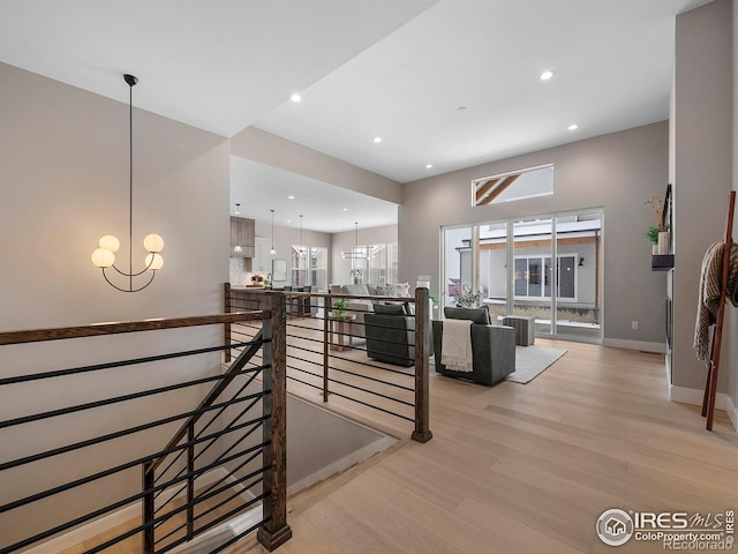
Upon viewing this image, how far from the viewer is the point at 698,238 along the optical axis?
2.86m

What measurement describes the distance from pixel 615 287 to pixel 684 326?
2632 mm

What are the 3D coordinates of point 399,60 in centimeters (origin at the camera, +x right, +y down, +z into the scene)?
(31, -223, 347)

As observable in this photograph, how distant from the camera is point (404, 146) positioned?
18.8 ft

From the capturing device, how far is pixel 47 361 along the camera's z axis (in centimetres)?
281

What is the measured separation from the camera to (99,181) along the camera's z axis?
3.09 m

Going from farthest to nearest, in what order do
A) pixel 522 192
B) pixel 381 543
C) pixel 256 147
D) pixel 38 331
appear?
pixel 522 192
pixel 256 147
pixel 381 543
pixel 38 331

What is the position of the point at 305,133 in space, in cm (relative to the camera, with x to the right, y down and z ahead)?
(-98, -221, 519)

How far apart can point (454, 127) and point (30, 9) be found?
4.51 metres

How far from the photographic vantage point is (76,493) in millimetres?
2975

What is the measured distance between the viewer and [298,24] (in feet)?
7.33

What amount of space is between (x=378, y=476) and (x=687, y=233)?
10.6ft

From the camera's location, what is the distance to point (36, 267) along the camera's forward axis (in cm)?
277

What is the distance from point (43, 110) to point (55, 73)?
0.32 meters

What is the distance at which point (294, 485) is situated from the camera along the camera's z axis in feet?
10.7

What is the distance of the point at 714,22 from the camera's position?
2838 mm

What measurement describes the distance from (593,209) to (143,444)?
6.92m

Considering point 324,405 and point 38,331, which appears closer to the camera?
point 38,331

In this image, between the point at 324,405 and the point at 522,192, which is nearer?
the point at 324,405

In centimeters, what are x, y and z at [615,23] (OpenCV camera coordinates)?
(219, -226, 300)

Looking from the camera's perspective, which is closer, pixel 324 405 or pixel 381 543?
pixel 381 543

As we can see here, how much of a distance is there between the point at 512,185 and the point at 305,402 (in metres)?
5.52

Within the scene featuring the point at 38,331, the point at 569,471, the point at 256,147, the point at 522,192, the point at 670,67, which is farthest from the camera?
the point at 522,192
